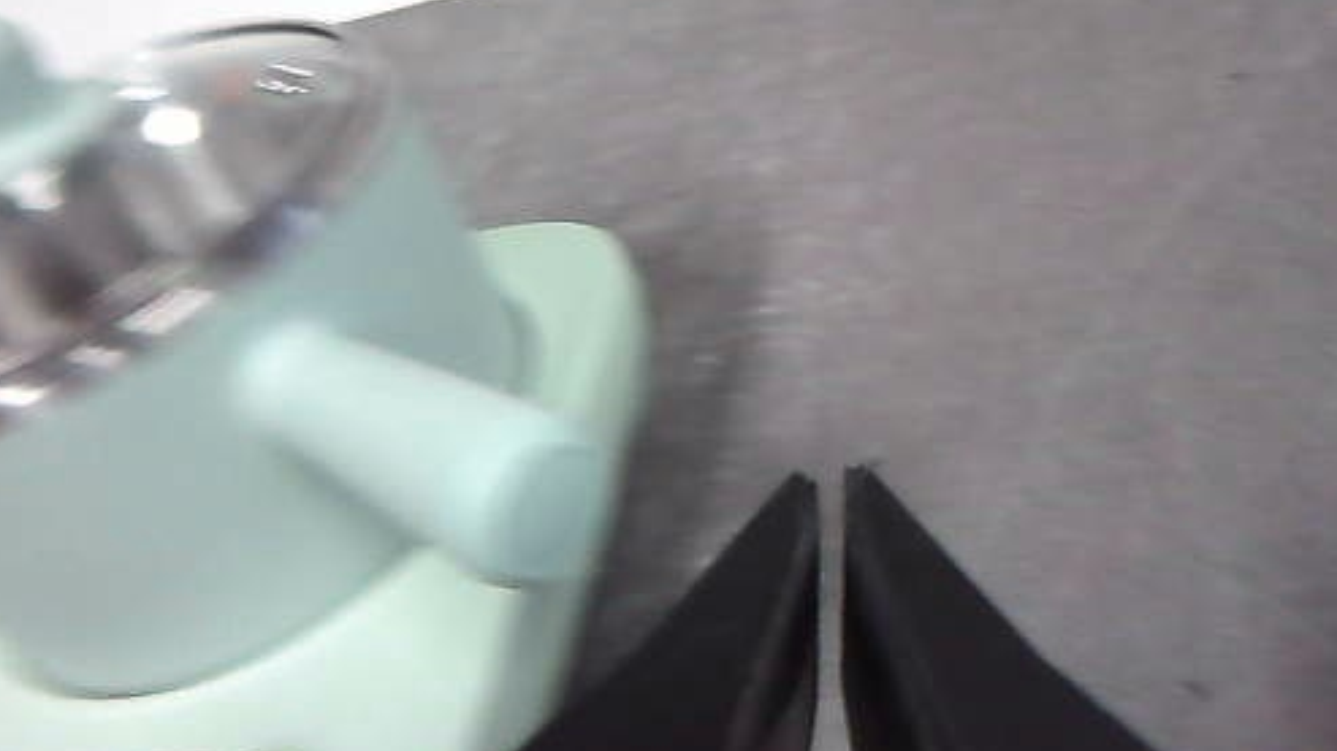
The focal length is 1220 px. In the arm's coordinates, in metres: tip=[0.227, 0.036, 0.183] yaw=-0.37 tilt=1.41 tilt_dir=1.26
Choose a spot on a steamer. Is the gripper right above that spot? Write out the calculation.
Steamer: pixel (183, 443)
Where the gripper would land: below the picture
Gap right in the picture: about -0.150 m
Gap up in the picture: about 0.102 m
Picture right, in the arm's axes = (cos(yaw), sin(yaw)) = (cos(-0.37), sin(-0.37)) = (0.932, -0.362)
Picture up, in the arm's axes = (-sin(yaw), cos(yaw)) = (0.362, 0.932)
Move = gap right * picture right + gap up * picture up = -0.150 * (0.932, -0.362) + 0.102 * (0.362, 0.932) = (-0.103, 0.149) m
New position = tip + move = (0.227, 0.036) + (-0.103, 0.149) = (0.124, 0.185) m
Length of the move = sqrt((-0.103)^2 + 0.149^2) = 0.181 m
Lined up (within 0.02 m)? 0.181 >= 0.02, so no
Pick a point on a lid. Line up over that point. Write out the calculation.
Lid: pixel (155, 174)
Where the gripper would land: below the picture
Gap right in the picture: about -0.167 m
Gap up in the picture: about 0.166 m
Picture right, in the arm's axes = (cos(yaw), sin(yaw)) = (cos(-0.37), sin(-0.37)) = (0.932, -0.362)
Picture up, in the arm's axes = (-sin(yaw), cos(yaw)) = (0.362, 0.932)
Move = gap right * picture right + gap up * picture up = -0.167 * (0.932, -0.362) + 0.166 * (0.362, 0.932) = (-0.096, 0.215) m
New position = tip + move = (0.227, 0.036) + (-0.096, 0.215) = (0.131, 0.251) m
Length of the move = sqrt((-0.096)^2 + 0.215^2) = 0.235 m
Already lined up (within 0.02 m)? 0.235 >= 0.02, so no
